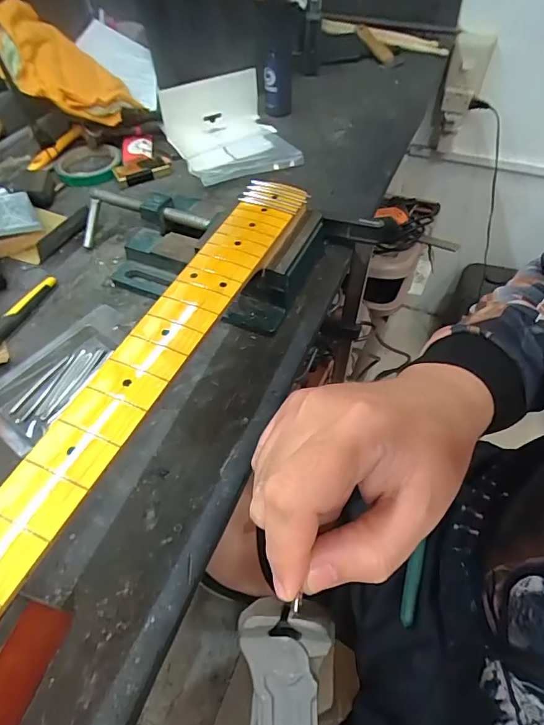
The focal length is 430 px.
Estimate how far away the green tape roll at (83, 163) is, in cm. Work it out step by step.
Opposite edges: (54, 166), (120, 163)
Actual size ≈ 9.2 cm
Size in the image = √((120 - 54)² + (166 - 163)²) = 66 px
Depth = focal length × actual size / size in the image = 430 × 9.2 / 66 = 59.9 cm
